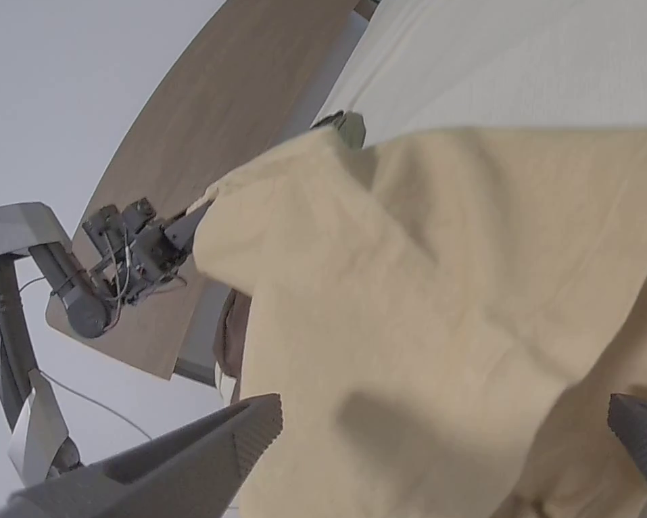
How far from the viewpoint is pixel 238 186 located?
344mm

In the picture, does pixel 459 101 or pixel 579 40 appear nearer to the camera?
pixel 579 40

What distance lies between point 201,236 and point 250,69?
0.92 m

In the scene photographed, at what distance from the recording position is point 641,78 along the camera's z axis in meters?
0.10

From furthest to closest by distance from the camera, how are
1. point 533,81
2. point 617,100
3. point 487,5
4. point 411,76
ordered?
point 411,76 → point 487,5 → point 533,81 → point 617,100

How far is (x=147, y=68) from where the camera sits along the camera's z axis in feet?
3.48

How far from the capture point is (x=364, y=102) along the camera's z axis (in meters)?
0.58

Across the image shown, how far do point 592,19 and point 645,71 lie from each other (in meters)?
0.07

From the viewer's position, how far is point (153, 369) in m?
0.96

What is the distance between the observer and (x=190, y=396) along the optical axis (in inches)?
40.31

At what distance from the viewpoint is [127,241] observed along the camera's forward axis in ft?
1.40

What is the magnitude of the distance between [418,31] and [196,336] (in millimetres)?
927

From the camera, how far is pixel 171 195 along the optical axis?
1000 mm

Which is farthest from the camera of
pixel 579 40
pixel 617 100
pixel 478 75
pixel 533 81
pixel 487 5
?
pixel 487 5

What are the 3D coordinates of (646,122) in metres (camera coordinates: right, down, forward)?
(0.122, -0.053, 0.090)

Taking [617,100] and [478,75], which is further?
[478,75]

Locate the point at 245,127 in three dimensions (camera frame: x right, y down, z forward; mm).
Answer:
(-253, -388, 1057)

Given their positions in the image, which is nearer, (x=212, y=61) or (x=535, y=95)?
(x=535, y=95)

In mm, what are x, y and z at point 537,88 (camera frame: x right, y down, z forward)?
(120, -100, 163)

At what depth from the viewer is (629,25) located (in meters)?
0.10

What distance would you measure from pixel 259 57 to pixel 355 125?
2.503 feet

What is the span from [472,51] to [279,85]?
3.107 feet

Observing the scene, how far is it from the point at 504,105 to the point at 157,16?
1.35m
